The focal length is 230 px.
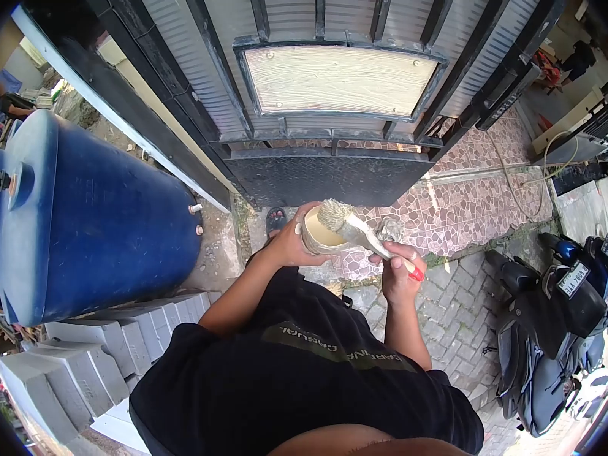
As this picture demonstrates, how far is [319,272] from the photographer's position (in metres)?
1.42

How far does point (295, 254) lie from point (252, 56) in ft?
1.25

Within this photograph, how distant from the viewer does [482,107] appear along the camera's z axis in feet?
1.28

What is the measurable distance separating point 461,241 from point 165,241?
1835 mm

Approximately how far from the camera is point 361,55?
342 mm

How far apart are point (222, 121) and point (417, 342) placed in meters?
0.72

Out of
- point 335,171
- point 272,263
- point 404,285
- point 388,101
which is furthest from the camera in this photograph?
point 335,171

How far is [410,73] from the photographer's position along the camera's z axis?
14.29 inches

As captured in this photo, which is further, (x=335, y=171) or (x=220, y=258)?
(x=220, y=258)

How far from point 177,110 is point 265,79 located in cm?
23.6

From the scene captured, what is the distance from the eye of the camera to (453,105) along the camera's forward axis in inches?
18.60

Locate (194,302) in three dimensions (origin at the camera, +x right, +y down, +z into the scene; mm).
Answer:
(-611, 419, 1163)

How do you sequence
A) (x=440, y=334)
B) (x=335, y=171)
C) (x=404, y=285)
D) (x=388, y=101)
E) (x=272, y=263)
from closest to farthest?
(x=404, y=285), (x=272, y=263), (x=388, y=101), (x=335, y=171), (x=440, y=334)

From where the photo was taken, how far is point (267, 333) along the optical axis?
25.6 centimetres

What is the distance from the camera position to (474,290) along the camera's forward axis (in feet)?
4.48

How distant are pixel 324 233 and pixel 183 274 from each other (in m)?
1.21

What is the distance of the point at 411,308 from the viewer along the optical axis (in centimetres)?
34.4

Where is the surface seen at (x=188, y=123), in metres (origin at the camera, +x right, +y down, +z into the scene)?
(-0.308, -0.277, 0.524)

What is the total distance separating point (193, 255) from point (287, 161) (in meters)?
0.91

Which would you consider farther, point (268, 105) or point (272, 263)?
point (268, 105)

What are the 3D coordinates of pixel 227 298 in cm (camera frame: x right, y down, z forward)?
(-14.3, 13.3, 40.8)

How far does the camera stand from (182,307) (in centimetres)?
103.1
